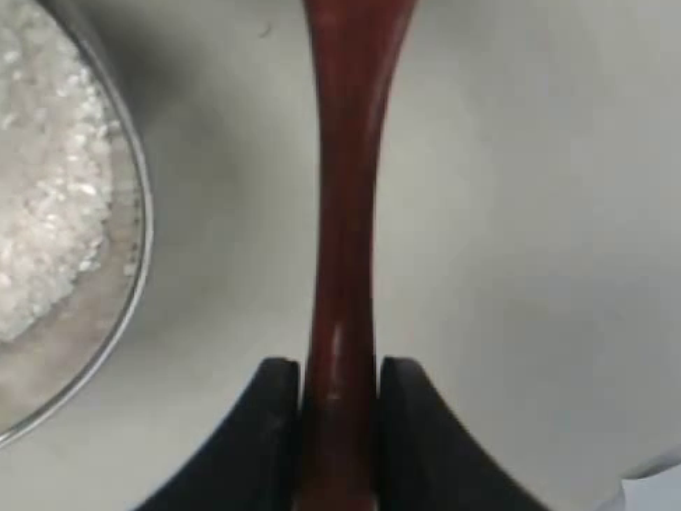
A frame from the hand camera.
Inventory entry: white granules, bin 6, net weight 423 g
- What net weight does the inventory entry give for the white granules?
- The entry gives a net weight of 423 g.
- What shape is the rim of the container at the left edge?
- The rim is curved, as if it were part of a circle.
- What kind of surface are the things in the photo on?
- A plain, light grey surface
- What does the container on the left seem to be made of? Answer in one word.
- Glass
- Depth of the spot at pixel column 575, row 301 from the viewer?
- 303 mm
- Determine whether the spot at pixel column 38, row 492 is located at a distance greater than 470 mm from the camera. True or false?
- false
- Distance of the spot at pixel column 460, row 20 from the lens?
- 209 mm
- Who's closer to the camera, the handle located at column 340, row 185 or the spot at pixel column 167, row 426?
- the handle located at column 340, row 185
